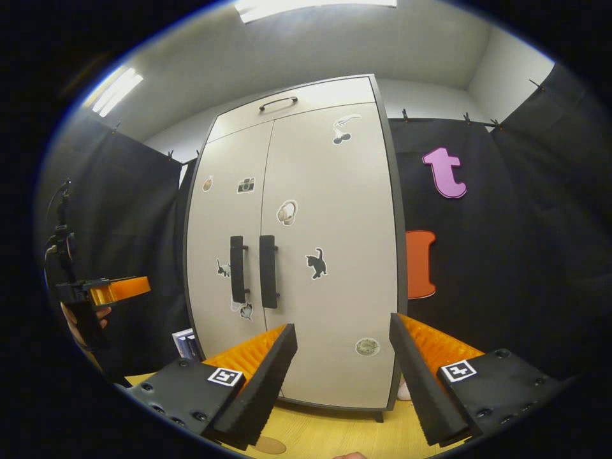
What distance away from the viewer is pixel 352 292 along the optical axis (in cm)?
34.7

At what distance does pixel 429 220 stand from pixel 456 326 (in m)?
0.573

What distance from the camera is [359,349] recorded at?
1.050 ft

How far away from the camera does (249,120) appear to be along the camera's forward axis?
1.737 feet

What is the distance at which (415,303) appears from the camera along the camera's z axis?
2.453ft

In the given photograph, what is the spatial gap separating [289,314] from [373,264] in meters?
0.206

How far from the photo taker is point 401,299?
0.311m

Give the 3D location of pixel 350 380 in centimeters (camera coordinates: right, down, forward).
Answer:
(7.8, 35.9, 31.0)

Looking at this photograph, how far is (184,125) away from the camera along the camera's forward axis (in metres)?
2.186

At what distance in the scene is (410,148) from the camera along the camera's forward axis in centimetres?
83.8

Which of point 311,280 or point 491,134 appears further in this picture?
point 491,134

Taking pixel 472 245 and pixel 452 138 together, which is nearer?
pixel 472 245

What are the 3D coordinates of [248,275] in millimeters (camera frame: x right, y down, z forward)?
(-129, 112, 431)

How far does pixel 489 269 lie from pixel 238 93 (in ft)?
9.724

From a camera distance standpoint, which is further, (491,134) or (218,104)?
(218,104)

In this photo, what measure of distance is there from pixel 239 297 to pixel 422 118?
1.252 metres

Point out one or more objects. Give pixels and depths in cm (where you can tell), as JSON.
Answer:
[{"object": "small blue-and-white box", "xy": [183, 346], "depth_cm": 39.7}, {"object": "floor", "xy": [336, 433]}]

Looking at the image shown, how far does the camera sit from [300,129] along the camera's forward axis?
0.455 meters
